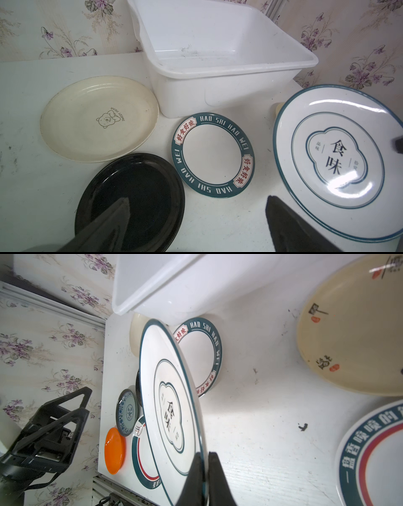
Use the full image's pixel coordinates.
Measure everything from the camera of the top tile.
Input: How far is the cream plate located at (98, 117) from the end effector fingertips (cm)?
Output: 29.3 cm
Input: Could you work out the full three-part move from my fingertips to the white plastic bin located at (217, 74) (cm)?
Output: right: 3.6 cm, up: 5.1 cm, forward: 18.8 cm
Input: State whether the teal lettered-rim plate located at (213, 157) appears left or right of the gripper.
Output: right
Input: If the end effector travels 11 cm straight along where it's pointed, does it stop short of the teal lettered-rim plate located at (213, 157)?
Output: yes
